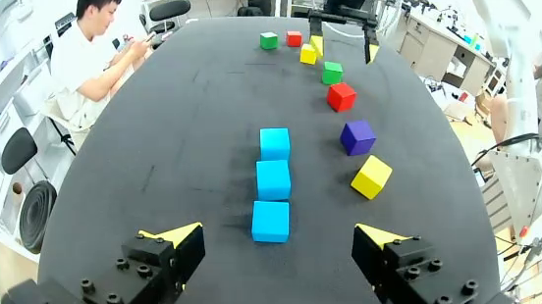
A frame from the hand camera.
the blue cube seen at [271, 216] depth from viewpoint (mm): 171
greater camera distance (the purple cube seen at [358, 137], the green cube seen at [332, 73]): green cube
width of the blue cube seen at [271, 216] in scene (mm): 30
